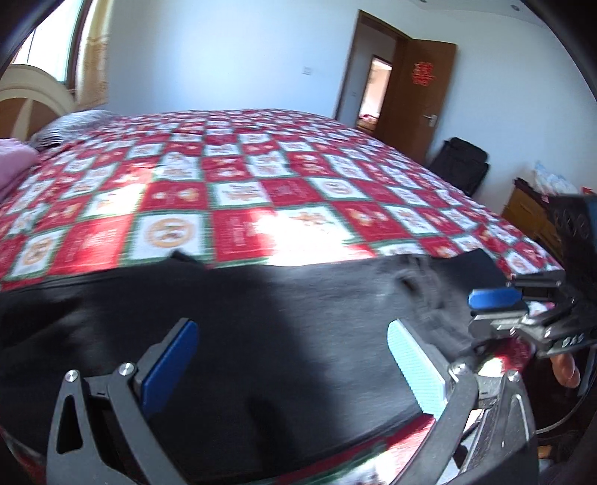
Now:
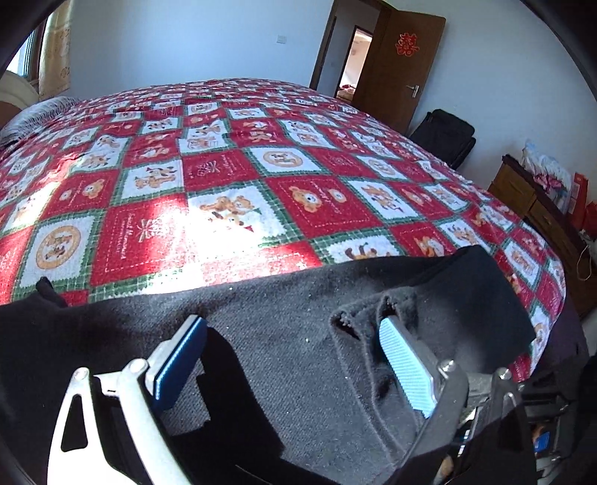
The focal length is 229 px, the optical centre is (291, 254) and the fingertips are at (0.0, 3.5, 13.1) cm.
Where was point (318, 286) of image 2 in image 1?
[380, 267]
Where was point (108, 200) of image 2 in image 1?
[207, 205]
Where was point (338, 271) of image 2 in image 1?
[392, 259]
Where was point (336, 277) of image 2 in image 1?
[391, 263]
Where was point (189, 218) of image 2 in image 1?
[284, 224]
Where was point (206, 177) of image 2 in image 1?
[285, 197]
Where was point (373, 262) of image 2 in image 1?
[411, 257]
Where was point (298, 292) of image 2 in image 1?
[371, 269]
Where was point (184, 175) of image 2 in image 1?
[268, 194]
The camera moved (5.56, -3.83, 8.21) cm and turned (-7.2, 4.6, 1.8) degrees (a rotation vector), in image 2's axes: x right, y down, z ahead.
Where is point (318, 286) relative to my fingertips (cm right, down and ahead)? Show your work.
Same point in image 1: (380, 267)
Lens distortion: small
With the camera's turn undone = (380, 267) rotated by (7.2, -4.6, -1.8) degrees = (359, 236)
Parallax in y = 236 - 286 = -50 px
Pixels from centre = 236 - 254 = -18 px
Depth = (focal length * move down - pixels from centre * move ahead) / parallax = (229 * (-3.83) - (-18) * 8.21) / (-50) = (-877.07 - (-147.78)) / (-50) = -729.29 / (-50) = 14.6 cm
Right of the camera = (x - centre x) * depth / focal length = (318 - 291) * 14.6 / 229 = 1.7 cm
Down from the camera = (y - centre y) * depth / focal length = (286 - 254) * 14.6 / 229 = 2.0 cm
From the fingertips = (right, down, depth) - fingertips = (1.7, 2.0, 14.6) - (0.0, 3.5, 13.1) = (1.7, -1.5, 1.5) cm
Between the fingers? no
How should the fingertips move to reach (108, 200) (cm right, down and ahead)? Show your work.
Same point in image 1: (207, 205)
Lens distortion: too large to triangulate
Depth ≈ 17.2 cm
Right of the camera ≈ -18.6 cm
Down from the camera ≈ -5.5 cm
From the fingertips = (right, down, depth) - fingertips = (-18.6, -5.5, 17.2) - (0.0, 3.5, 13.1) = (-18.6, -9.0, 4.1) cm
Between the fingers? no
